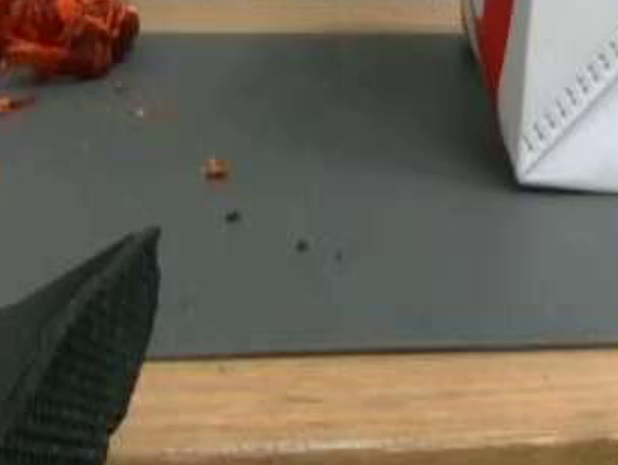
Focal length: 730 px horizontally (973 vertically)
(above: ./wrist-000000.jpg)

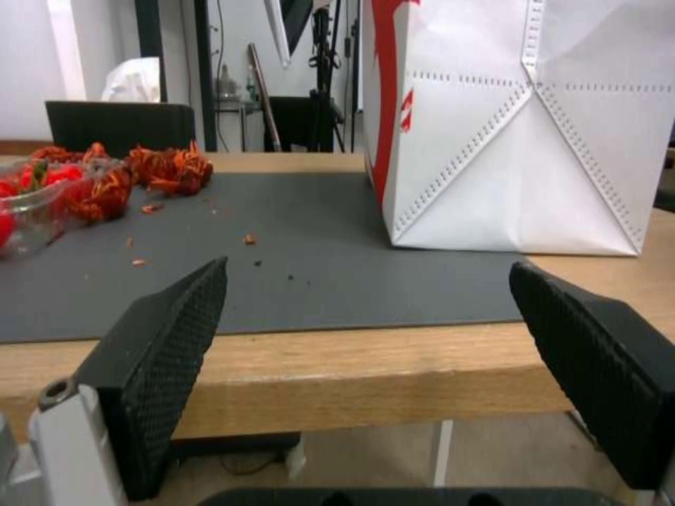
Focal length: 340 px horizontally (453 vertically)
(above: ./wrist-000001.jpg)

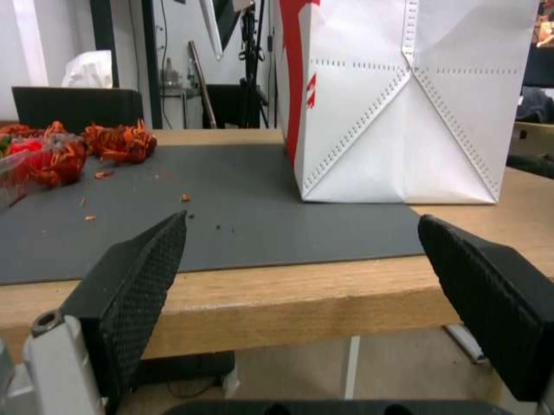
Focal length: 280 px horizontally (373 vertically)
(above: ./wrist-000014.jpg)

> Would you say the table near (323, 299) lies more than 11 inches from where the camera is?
no
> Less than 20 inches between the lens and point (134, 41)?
no
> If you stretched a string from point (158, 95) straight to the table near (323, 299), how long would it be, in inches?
55.6
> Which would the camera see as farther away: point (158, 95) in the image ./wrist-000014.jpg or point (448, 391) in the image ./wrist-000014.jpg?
point (158, 95) in the image ./wrist-000014.jpg
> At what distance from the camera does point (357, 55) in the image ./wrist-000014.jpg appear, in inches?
9.1
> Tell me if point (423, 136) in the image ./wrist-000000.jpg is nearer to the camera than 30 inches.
yes
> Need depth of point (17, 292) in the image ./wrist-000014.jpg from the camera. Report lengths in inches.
5.8
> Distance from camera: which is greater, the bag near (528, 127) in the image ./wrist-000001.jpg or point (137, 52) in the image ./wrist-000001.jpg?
point (137, 52) in the image ./wrist-000001.jpg
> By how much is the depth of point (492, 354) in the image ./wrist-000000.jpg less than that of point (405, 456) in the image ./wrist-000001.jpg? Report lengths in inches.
38.9
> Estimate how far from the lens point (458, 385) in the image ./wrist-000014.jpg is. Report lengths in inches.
44.6
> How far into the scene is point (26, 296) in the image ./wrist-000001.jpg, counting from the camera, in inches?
7.7
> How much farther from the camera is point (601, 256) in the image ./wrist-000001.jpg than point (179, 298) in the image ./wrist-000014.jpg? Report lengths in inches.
4.3
